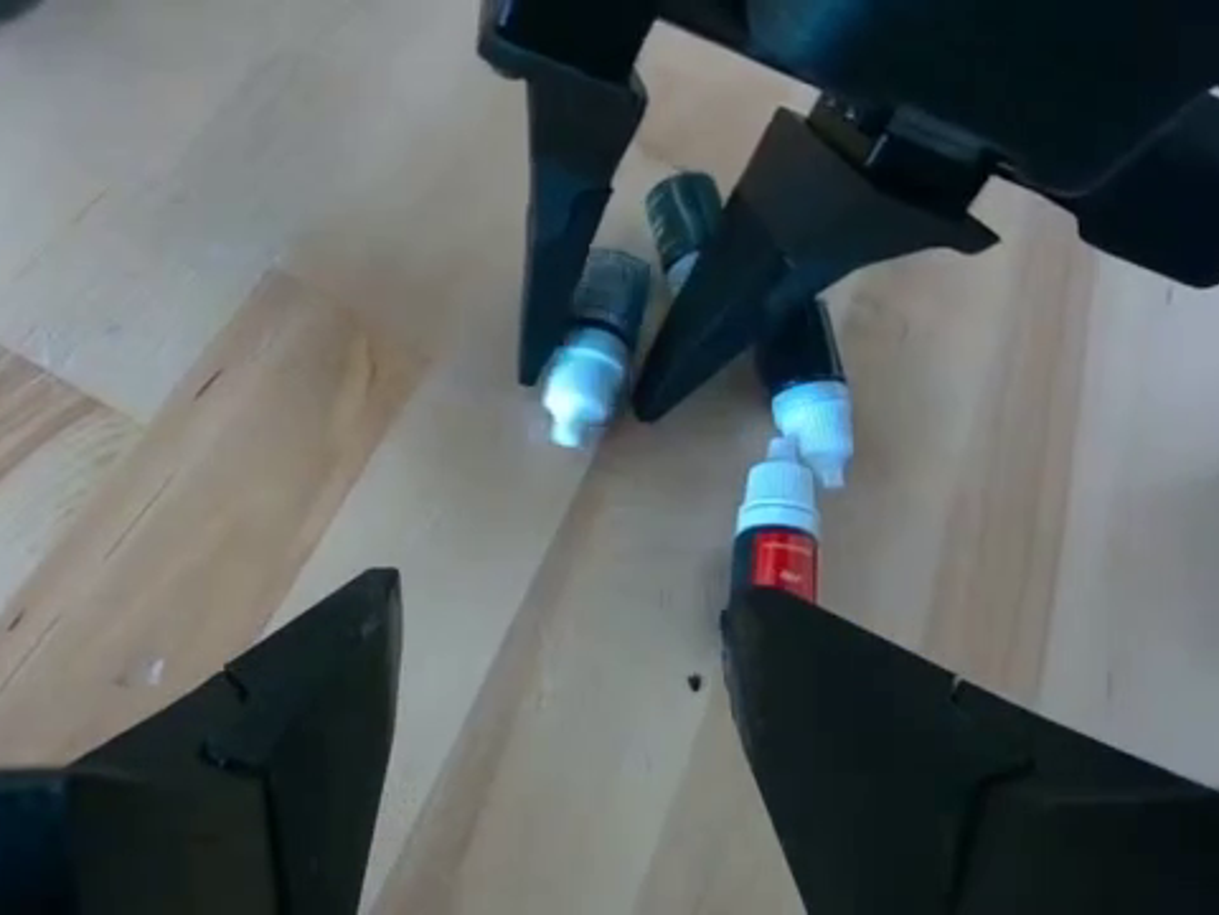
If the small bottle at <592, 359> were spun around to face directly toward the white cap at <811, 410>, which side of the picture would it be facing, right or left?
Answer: right
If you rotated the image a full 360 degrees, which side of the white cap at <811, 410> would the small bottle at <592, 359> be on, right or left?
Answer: left
